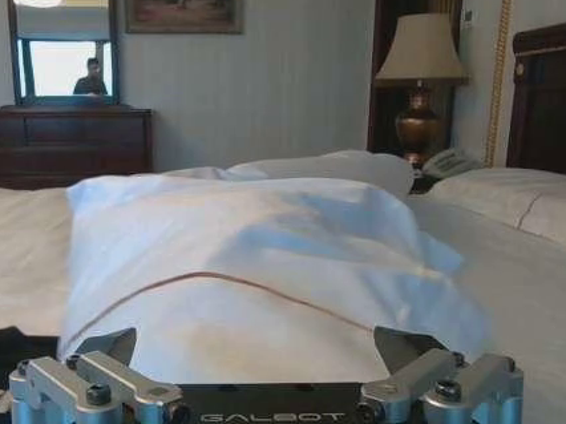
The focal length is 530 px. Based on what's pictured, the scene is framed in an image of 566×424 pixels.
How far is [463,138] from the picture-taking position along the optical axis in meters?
2.685

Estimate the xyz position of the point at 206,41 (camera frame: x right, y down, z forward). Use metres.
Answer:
(-0.536, -1.186, 3.627)

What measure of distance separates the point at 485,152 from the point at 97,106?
2.261m

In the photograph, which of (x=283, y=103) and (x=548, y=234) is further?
(x=283, y=103)

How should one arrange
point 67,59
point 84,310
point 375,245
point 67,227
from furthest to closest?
point 67,59 → point 67,227 → point 375,245 → point 84,310

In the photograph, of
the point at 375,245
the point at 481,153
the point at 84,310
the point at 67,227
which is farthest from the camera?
the point at 481,153

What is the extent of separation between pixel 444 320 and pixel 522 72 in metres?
2.034

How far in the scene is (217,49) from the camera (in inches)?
143.75

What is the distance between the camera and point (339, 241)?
1.415 feet

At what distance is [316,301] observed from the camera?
0.311 meters

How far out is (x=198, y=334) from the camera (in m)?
0.269

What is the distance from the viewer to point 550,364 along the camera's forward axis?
0.745 metres

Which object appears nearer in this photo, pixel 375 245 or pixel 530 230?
pixel 375 245

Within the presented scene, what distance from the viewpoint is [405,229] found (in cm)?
58.2

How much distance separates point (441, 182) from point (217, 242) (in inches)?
69.74

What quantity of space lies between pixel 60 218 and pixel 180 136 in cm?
251.7

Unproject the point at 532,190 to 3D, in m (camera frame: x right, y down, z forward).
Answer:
(0.716, -0.061, 1.595)

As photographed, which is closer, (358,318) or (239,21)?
(358,318)

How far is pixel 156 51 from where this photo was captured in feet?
11.708

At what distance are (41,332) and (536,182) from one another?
152.6cm

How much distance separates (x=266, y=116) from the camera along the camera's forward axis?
381.5cm

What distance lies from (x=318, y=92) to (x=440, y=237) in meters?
2.601

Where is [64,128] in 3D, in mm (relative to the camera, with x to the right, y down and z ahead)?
(-1338, -514, 3093)
